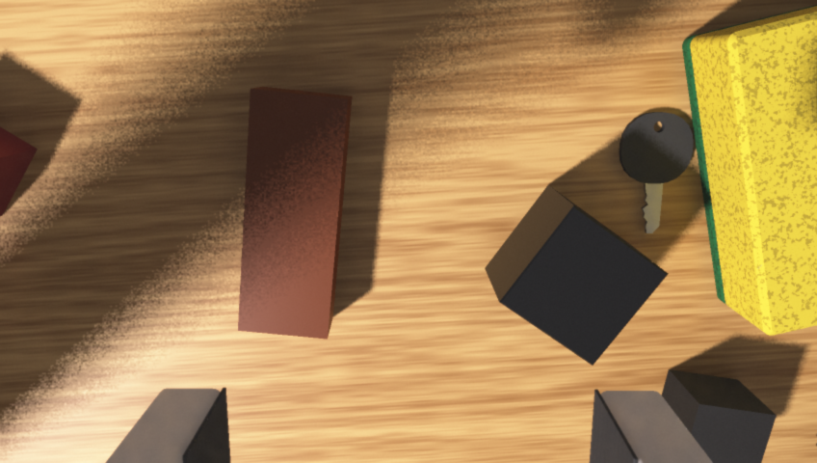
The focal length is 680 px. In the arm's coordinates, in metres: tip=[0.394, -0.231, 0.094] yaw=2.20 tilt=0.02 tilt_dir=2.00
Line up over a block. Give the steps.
Block: at (293, 210)
Spot straight below the gripper: (403, 250)
Offset right in the picture ≈ -0.038 m
Offset up in the picture ≈ 0.019 m
Picture right, in the arm's axes = (cos(yaw), sin(yaw)) = (cos(2.20), sin(2.20)) = (-0.589, 0.808)
Picture up, in the arm's axes = (-sin(yaw), cos(yaw)) = (-0.808, -0.589)
Move = offset right × picture right + offset up × picture up = -0.038 × (-0.589, 0.808) + 0.019 × (-0.808, -0.589) = (0.007, -0.042) m
Goal = tip + move = (0.394, -0.231) + (0.007, -0.042) = (0.401, -0.273) m
Distance to move = √(0.007² + (-0.042)²) = 0.043 m
Already lined up (within 0.02 m)? 0.043 ≥ 0.02, so no
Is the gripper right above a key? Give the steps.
Key: at (655, 157)
Spot straight below the gripper: (403, 250)
Offset right in the picture ≈ 0.093 m
Offset up in the picture ≈ 0.035 m
Picture right, in the arm's axes = (cos(yaw), sin(yaw)) = (cos(2.20), sin(2.20)) = (-0.589, 0.808)
Picture up, in the arm's axes = (-sin(yaw), cos(yaw)) = (-0.808, -0.589)
Move = offset right × picture right + offset up × picture up = 0.093 × (-0.589, 0.808) + 0.035 × (-0.808, -0.589) = (-0.083, 0.055) m
Goal = tip + move = (0.394, -0.231) + (-0.083, 0.055) = (0.311, -0.176) m
Distance to move = √((-0.083)² + 0.055²) = 0.100 m
Lined up (within 0.02 m)? 0.100 ≥ 0.02, so no
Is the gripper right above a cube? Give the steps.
Cube: at (571, 276)
Spot straight below the gripper: (403, 250)
Offset right in the picture ≈ 0.054 m
Offset up in the picture ≈ 0.001 m
Picture right, in the arm's axes = (cos(yaw), sin(yaw)) = (cos(2.20), sin(2.20)) = (-0.589, 0.808)
Picture up, in the arm's axes = (-sin(yaw), cos(yaw)) = (-0.808, -0.589)
Move = offset right × picture right + offset up × picture up = 0.054 × (-0.589, 0.808) + 0.001 × (-0.808, -0.589) = (-0.033, 0.043) m
Goal = tip + move = (0.394, -0.231) + (-0.033, 0.043) = (0.361, -0.188) m
Distance to move = √((-0.033)² + 0.043²) = 0.054 m
Lined up (within 0.02 m)? 0.054 ≥ 0.02, so no
